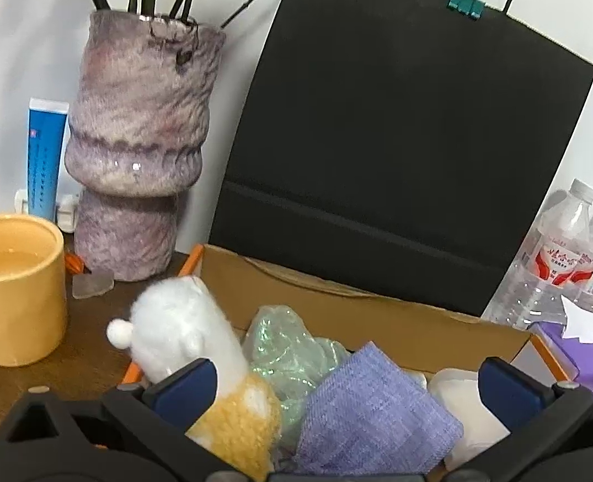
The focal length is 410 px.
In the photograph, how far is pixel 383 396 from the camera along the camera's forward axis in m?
0.249

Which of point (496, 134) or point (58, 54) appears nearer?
point (496, 134)

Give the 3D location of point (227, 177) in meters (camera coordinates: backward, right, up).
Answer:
(-0.319, -0.055, 0.050)

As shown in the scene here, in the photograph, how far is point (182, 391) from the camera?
0.112 meters

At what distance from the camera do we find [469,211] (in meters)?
0.313

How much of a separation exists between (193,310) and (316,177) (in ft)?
0.522

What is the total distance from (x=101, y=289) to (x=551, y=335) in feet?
1.510

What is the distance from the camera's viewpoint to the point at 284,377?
266 mm

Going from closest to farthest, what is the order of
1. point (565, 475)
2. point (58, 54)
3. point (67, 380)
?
point (565, 475) < point (67, 380) < point (58, 54)

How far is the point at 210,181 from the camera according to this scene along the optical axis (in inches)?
17.29

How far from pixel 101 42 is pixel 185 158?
0.127 m

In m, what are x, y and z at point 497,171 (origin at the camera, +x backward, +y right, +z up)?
(-0.297, 0.158, 0.057)

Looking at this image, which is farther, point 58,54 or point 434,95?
point 58,54

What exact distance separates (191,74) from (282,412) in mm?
258

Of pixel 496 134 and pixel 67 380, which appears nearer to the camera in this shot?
pixel 67 380

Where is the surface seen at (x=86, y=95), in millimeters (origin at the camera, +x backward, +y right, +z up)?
(-293, -175, 119)

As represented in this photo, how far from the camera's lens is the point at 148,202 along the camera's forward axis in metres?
0.357

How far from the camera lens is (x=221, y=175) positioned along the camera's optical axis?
43.7 cm

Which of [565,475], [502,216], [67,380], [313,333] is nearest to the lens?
[565,475]

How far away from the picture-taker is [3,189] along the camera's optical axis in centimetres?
46.0

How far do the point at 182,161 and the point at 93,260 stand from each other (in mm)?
130

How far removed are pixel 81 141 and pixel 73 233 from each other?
0.481ft

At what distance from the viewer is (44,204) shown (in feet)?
1.185
